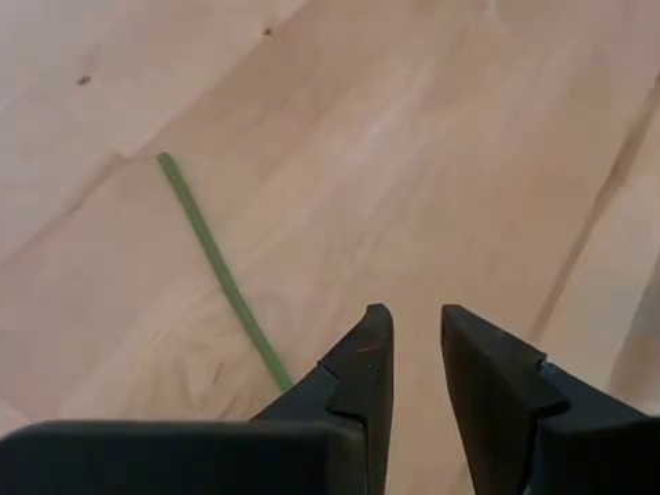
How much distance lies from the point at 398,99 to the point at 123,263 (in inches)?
5.91

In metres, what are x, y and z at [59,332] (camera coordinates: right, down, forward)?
(-0.098, 0.031, 0.171)

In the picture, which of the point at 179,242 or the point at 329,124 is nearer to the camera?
the point at 179,242

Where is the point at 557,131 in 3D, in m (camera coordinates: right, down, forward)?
(0.131, -0.067, 0.245)

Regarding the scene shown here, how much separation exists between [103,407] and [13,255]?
6.6cm

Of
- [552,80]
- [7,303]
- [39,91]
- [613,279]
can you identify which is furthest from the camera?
[552,80]

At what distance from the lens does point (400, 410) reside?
0.185 meters

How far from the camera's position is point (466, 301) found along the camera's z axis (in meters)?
0.205

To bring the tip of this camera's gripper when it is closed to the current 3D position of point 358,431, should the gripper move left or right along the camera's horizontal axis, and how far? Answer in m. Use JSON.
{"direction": "left", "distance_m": 0.017}

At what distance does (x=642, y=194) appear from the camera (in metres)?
0.245

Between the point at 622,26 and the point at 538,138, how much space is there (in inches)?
4.93

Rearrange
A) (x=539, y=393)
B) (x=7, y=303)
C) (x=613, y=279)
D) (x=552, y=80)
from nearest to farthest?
(x=539, y=393) < (x=7, y=303) < (x=613, y=279) < (x=552, y=80)

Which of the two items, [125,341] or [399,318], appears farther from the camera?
[399,318]

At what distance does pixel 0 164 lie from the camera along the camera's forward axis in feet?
0.605

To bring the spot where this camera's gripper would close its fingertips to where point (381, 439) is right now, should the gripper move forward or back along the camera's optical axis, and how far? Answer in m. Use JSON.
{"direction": "back", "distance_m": 0.033}

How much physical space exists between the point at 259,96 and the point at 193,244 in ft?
0.254

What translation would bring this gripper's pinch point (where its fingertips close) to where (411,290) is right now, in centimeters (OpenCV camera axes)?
(1.7, 0.0, 9.3)

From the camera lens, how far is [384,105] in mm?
226

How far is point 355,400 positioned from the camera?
6.1 cm

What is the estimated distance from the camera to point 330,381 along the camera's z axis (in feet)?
0.220

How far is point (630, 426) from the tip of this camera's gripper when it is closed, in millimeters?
72

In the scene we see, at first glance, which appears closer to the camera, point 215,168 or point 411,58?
point 215,168

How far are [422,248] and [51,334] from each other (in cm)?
15.3

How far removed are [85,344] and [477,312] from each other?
0.163m

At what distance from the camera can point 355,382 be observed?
0.067m

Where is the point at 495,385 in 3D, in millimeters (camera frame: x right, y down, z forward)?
(26, 22, 67)

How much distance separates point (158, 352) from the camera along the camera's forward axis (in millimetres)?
175
